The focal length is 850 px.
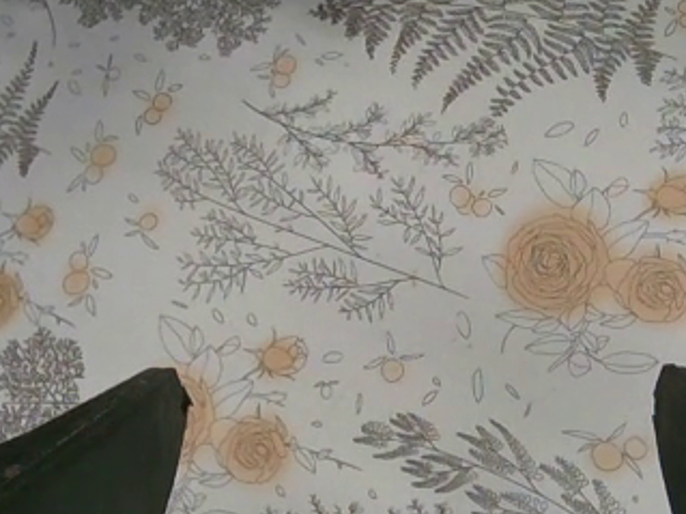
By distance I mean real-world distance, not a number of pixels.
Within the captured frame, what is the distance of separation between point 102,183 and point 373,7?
0.484 ft

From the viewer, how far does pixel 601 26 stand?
35.2 centimetres

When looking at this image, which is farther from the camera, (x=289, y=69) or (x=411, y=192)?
(x=289, y=69)

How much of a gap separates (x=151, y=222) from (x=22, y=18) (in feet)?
0.455

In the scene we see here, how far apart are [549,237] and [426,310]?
2.26 inches

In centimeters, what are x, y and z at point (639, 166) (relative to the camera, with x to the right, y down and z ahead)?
(11.9, -3.6, 33.1)

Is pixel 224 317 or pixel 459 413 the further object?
pixel 224 317

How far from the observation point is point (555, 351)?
32.1 centimetres

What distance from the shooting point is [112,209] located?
394 mm

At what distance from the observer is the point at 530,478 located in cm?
31.0

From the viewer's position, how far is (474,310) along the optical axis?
1.097ft

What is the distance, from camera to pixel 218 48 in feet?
1.321

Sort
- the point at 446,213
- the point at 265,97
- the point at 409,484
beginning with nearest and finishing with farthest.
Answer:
1. the point at 409,484
2. the point at 446,213
3. the point at 265,97

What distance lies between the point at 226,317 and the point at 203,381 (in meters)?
0.029

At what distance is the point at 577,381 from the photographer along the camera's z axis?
31.5cm

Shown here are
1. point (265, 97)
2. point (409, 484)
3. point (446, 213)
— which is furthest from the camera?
point (265, 97)

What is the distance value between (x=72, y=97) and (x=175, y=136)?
6.1 centimetres

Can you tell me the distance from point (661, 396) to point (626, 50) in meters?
0.242

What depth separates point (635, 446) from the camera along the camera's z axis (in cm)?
30.3

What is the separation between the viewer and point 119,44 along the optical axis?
0.419 meters

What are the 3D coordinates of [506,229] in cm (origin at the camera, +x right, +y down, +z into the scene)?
(6.7, -1.1, 34.0)

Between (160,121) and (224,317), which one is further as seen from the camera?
(160,121)

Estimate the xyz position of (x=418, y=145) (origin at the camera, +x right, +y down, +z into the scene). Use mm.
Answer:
(33, -48, 361)
